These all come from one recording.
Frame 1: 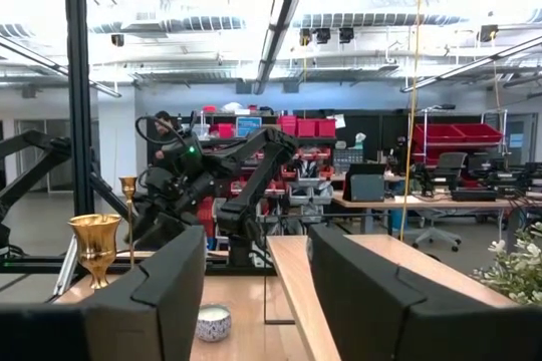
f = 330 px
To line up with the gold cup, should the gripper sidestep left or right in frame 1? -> Left
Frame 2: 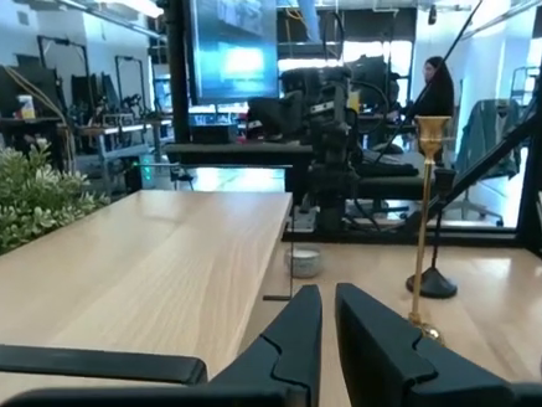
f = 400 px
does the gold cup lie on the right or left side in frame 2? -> Right
